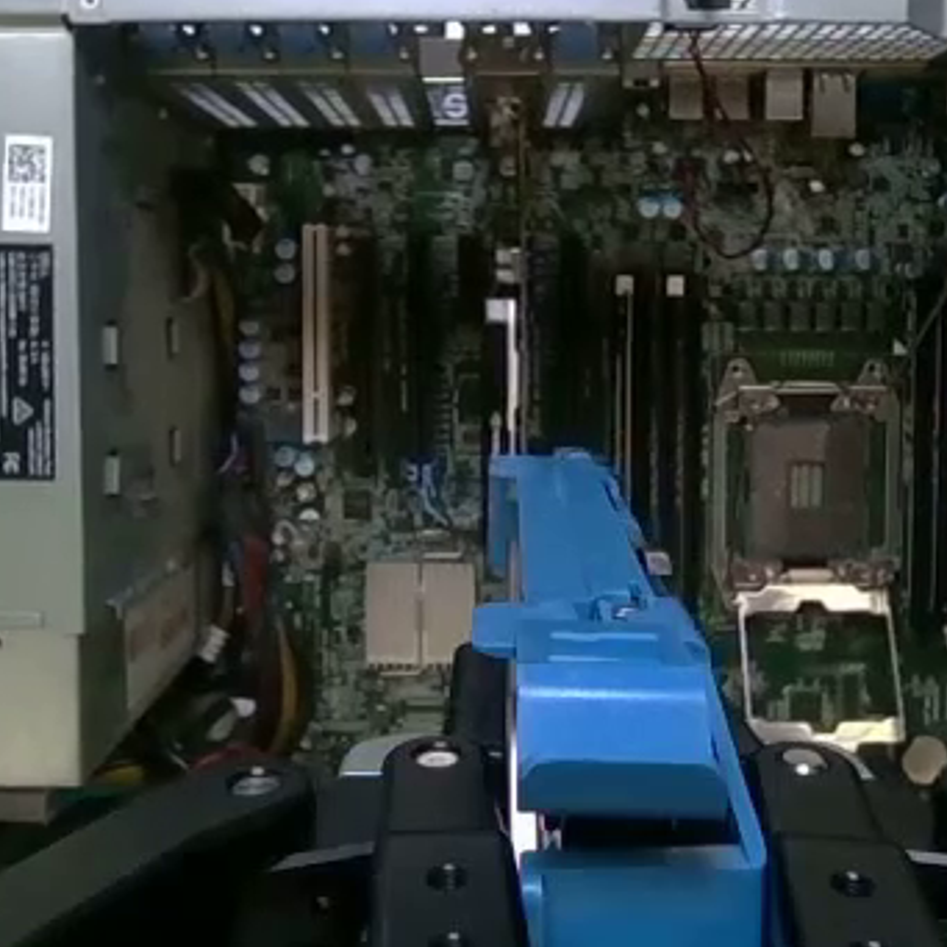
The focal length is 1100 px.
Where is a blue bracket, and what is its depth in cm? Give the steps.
Location: (620, 723)
Edges: (514, 737), (718, 697)
Apparent span = √((718 − 514)² + (737 − 697)²) = 208 px
Real span ≈ 2.2 cm
Distance = focal length × real span / apparent span = 1100 × 2.2 / 208 = 11.6 cm
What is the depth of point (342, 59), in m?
0.33
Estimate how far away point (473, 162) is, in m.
0.45
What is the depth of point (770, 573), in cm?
44.9
